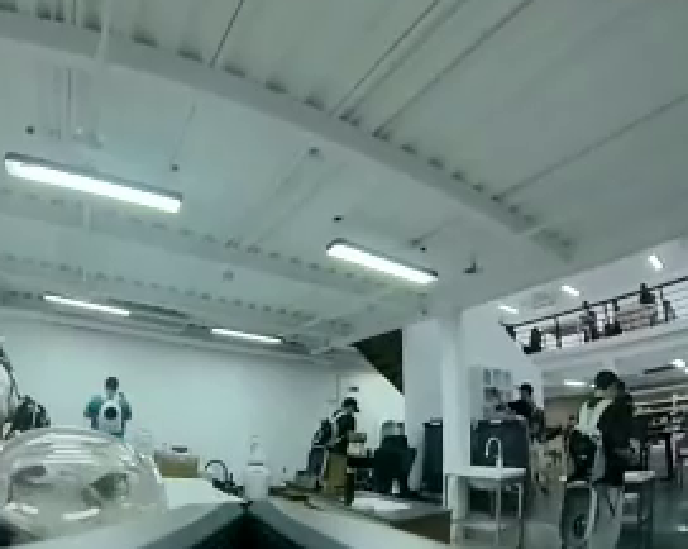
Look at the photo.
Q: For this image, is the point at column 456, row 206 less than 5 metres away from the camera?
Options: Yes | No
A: Yes
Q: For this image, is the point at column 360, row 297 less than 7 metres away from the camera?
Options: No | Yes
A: Yes
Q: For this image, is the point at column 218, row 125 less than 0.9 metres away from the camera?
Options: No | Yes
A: No
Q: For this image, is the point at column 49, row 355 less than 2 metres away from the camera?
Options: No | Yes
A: No
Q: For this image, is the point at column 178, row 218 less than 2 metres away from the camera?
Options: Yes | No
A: No
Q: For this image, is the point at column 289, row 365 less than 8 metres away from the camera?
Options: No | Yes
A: Yes
